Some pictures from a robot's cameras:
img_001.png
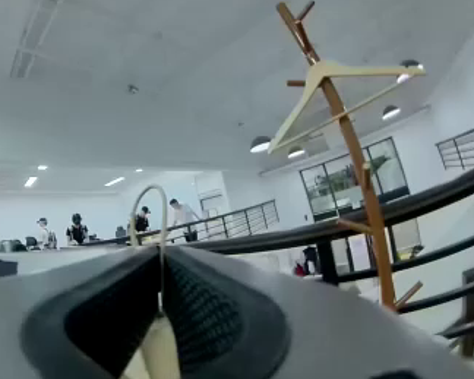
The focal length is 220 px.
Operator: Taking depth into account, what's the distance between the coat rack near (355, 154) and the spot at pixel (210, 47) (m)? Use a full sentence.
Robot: The actual distance between the coat rack near (355, 154) and the spot at pixel (210, 47) is close to 3.34 meters.
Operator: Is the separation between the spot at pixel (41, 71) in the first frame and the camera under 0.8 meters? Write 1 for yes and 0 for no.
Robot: 0
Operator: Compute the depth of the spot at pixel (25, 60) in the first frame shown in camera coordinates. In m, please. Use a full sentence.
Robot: Looking through the camera, the spot at pixel (25, 60) in the first frame shown is about 1.59 meters away.
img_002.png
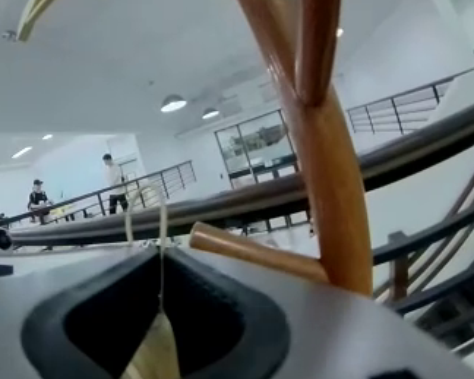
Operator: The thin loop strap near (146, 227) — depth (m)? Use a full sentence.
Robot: The camera sees the thin loop strap near (146, 227) at a depth of 0.54 meters.
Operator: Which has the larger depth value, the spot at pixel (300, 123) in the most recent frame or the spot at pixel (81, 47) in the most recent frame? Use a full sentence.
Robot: Looking at the spot at pixel (300, 123) in the most recent frame and the spot at pixel (81, 47) in the most recent frame, the one further back is the spot at pixel (81, 47) in the most recent frame.
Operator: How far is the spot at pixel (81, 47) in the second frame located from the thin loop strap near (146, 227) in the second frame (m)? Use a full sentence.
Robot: The segment joining the spot at pixel (81, 47) in the second frame and the thin loop strap near (146, 227) in the second frame has a length of 3.74 meters.
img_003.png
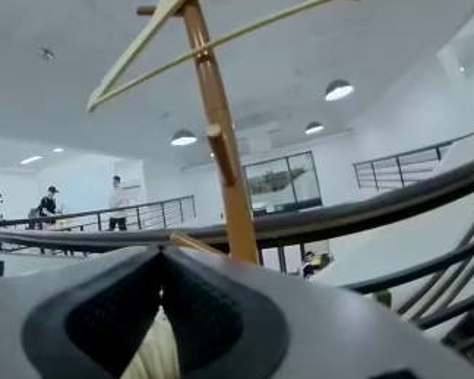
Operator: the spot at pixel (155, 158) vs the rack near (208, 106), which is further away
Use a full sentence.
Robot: Of the two, the spot at pixel (155, 158) and the rack near (208, 106), the farther is the spot at pixel (155, 158).
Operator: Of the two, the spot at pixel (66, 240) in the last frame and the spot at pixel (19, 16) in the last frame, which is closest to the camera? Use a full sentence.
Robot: Between the spot at pixel (66, 240) in the last frame and the spot at pixel (19, 16) in the last frame, the one more in the foreground is the spot at pixel (66, 240) in the last frame.
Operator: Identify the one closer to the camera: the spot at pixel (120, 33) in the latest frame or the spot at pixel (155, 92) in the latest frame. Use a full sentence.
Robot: For the spot at pixel (120, 33) in the latest frame versus the spot at pixel (155, 92) in the latest frame, closer to the camera is the spot at pixel (120, 33) in the latest frame.
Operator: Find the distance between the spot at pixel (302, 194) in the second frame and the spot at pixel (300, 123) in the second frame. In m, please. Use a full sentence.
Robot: A straight line from the spot at pixel (302, 194) in the second frame to the spot at pixel (300, 123) in the second frame would be 0.37 meters long.
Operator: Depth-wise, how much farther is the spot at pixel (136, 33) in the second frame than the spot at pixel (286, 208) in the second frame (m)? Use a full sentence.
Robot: The additional distance from the camera to the spot at pixel (136, 33) in the second frame, beyond the spot at pixel (286, 208) in the second frame, is 2.33 meters.
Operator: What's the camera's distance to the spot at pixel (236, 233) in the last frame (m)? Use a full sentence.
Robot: Along the camera's viewing axis, the spot at pixel (236, 233) in the last frame is 0.27 meters out.
